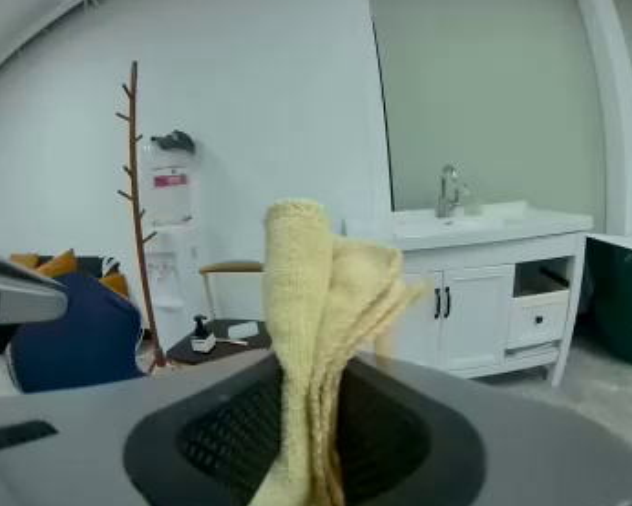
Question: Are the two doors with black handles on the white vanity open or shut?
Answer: Both of the doors are shut.

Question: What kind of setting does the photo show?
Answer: It shows an indoor room with pale walls, a sink vanity and a wooden coat stand.

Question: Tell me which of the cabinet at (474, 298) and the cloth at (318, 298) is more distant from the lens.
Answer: I'd go with the cabinet.

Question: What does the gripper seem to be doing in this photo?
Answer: It seems to be holding up a pale yellow cloth, perhaps to move or fold it.

